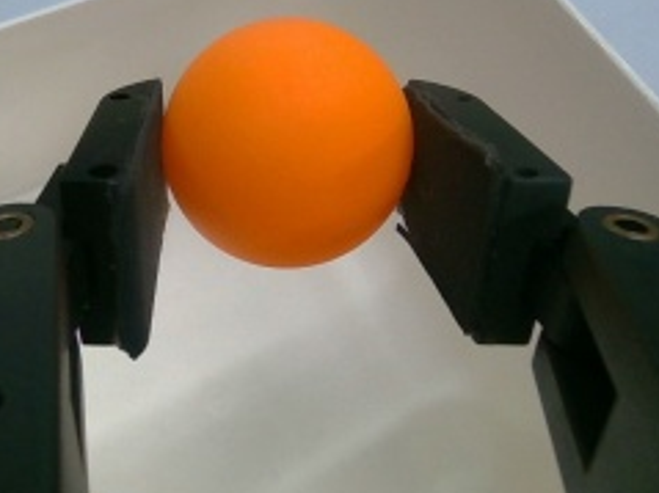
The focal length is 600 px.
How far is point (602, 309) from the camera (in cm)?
6.8
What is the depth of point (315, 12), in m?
0.205
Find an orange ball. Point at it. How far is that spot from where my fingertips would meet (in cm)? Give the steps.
Where the fingertips would meet: at (271, 156), depth: about 10.8 cm
Orange ball: at (288, 119), depth: about 9.7 cm
Ahead = object depth - fingertip depth = 9.7 - 10.8 = -1.1 cm
Right of the fingertips: about 0.2 cm
Down from the fingertips: about -0.5 cm
Total distance = sqrt(ahead^2 + right^2 + down^2) = sqrt((-1.1)^2 + 0.2^2 + (-0.5)^2) = 1.2 cm
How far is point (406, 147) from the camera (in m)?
0.105
